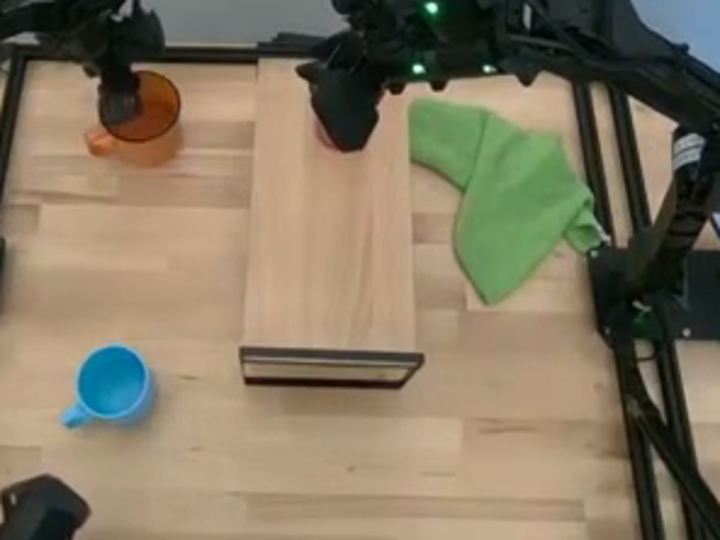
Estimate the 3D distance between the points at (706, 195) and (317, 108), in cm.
36.1
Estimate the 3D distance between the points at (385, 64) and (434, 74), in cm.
4.3
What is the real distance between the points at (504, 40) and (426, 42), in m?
0.080
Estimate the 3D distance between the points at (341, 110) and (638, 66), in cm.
22.3
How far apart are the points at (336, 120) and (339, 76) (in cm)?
3.5
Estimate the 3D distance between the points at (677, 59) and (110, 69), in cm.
66.3
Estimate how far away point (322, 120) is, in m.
0.632
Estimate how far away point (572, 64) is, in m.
0.548
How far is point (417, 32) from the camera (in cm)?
61.5
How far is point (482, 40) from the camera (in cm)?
58.3
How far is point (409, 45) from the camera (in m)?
0.620
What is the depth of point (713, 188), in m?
0.672
